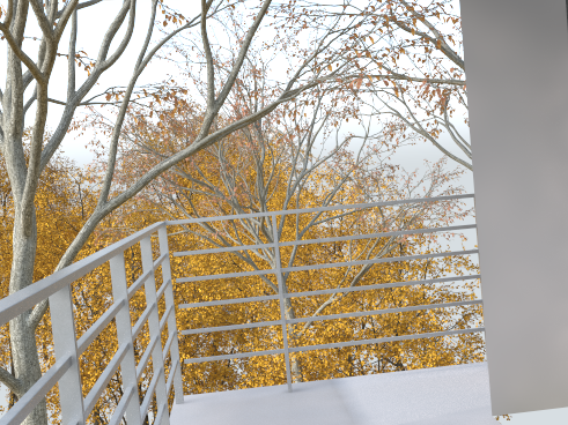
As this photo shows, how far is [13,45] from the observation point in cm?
1283

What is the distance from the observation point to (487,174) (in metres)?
4.34

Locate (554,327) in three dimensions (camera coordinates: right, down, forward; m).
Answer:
(1.18, 0.50, 4.38)

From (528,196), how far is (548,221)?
0.46ft

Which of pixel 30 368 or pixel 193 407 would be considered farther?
pixel 30 368

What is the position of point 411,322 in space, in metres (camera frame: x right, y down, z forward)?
(5.81, 5.05, 46.40)

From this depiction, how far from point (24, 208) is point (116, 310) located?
13.2 metres

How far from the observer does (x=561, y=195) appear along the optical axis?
436cm

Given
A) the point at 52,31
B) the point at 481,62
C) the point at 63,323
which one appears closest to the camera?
the point at 63,323

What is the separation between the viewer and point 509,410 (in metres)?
4.37

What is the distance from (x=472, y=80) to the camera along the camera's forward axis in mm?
4332

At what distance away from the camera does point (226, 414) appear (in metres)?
4.97

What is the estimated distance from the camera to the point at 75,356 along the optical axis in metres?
2.09

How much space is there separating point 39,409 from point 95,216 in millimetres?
3054

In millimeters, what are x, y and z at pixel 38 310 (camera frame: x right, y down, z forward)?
(-3701, 1492, 15913)

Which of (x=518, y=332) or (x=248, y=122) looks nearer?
(x=518, y=332)

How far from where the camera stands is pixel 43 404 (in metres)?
15.9

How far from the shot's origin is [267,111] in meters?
17.0

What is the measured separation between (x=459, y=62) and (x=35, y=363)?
929cm

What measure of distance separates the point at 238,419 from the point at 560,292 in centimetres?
161

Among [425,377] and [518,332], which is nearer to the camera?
[518,332]

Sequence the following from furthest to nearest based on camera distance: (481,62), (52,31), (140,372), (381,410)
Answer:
(52,31), (381,410), (481,62), (140,372)

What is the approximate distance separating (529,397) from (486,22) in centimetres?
163
